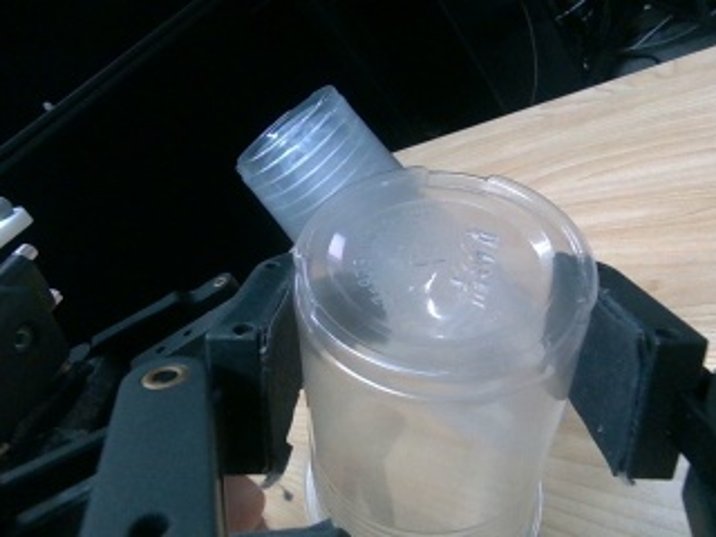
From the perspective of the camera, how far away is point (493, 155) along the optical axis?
48.1 cm

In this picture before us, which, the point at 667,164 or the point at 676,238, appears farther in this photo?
the point at 667,164

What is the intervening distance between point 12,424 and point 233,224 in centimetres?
107.5

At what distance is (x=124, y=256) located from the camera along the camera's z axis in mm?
1052

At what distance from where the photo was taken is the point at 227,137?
1154 millimetres

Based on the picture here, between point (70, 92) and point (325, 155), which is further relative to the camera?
point (70, 92)

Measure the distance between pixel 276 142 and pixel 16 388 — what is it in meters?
0.112

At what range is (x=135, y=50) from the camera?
1.019m

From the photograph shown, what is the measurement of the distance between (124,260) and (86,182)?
0.173 metres

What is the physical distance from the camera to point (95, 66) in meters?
1.072

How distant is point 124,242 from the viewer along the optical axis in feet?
3.441

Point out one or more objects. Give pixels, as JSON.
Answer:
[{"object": "clear plastic cup", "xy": [435, 269]}]

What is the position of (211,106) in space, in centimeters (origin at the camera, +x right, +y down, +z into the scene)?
(-33.3, -37.1, 112.6)

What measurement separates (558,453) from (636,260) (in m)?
0.123

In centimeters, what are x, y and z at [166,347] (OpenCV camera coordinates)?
(-6.3, 2.6, 16.3)

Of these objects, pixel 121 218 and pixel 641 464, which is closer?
pixel 641 464

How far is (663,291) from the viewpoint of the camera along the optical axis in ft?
0.803

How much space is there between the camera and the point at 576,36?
1540mm
